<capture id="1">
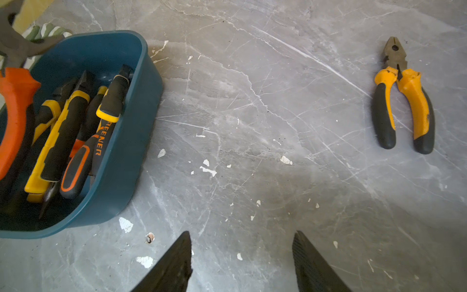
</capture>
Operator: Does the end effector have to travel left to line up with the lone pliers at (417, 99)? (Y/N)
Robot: N.
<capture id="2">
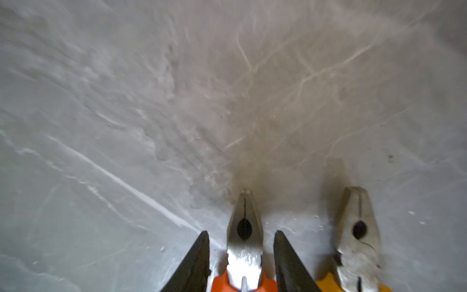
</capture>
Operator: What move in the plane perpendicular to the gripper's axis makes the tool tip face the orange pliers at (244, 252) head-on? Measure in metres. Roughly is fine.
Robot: right 0.00 and down 0.01
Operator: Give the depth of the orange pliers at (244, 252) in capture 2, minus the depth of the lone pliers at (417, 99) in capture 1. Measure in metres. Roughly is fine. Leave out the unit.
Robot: -0.10
